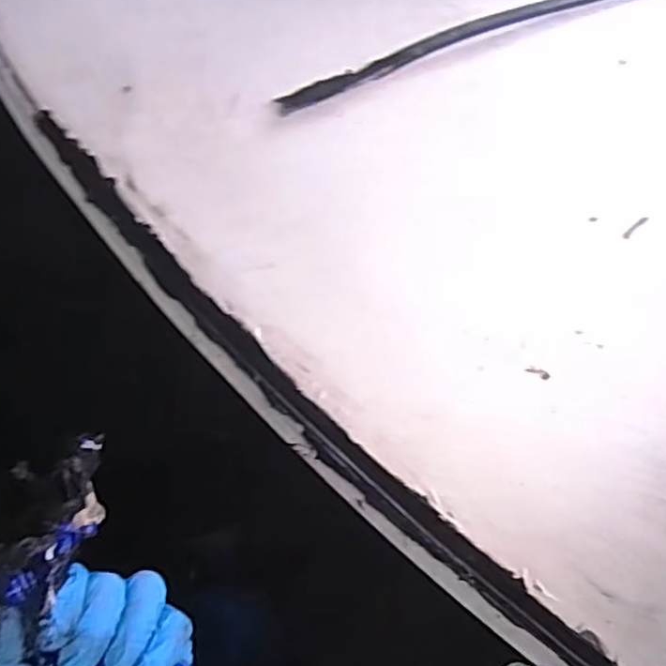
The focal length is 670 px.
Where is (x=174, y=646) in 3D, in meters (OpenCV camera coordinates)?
(-0.081, 0.160, 0.332)

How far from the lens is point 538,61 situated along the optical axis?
62.1 centimetres

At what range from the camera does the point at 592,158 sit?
0.546m

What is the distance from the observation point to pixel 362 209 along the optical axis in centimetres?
53.6

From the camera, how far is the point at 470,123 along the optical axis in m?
0.574

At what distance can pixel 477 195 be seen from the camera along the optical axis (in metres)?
0.531

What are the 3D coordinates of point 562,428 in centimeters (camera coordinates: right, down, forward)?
(14.9, 6.2, 42.4)

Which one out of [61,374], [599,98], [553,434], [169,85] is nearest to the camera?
[553,434]

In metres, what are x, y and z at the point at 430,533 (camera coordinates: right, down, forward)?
(0.061, 0.125, 0.405)

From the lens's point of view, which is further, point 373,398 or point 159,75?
point 159,75

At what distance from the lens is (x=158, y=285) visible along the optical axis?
53.7 cm

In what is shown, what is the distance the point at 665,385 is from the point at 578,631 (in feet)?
0.563

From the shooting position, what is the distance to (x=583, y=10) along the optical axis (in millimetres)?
670

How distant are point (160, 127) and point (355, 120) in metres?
0.175

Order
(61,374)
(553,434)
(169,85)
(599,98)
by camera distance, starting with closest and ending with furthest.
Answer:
(553,434), (61,374), (599,98), (169,85)

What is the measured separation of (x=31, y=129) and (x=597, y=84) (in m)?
0.518

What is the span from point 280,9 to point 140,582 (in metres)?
0.571

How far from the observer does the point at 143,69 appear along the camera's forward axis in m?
0.672

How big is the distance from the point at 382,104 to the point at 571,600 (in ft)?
1.384

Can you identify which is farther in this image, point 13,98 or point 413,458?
point 13,98

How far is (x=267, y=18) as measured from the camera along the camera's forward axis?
69.4 centimetres

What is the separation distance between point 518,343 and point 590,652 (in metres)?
0.202

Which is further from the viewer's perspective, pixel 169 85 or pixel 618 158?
pixel 169 85
